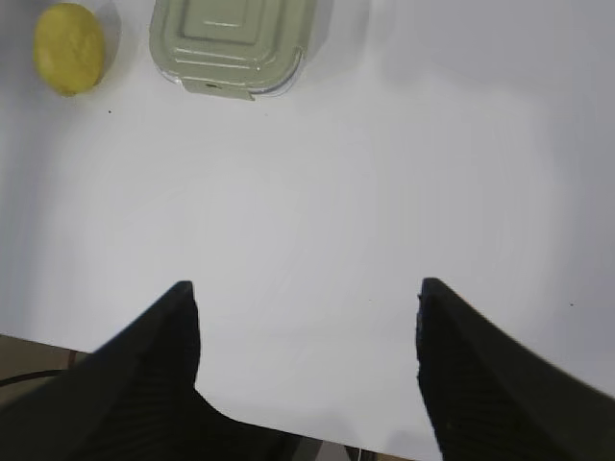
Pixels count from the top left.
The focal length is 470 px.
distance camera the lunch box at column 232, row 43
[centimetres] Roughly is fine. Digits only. 30
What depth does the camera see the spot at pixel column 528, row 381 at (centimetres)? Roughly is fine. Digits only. 7
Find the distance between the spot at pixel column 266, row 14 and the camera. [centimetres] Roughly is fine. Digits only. 29
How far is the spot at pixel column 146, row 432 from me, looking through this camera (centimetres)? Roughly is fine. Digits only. 9
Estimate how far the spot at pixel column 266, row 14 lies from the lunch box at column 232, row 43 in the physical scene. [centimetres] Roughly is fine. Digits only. 3
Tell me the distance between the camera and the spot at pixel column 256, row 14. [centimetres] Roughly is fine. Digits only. 30
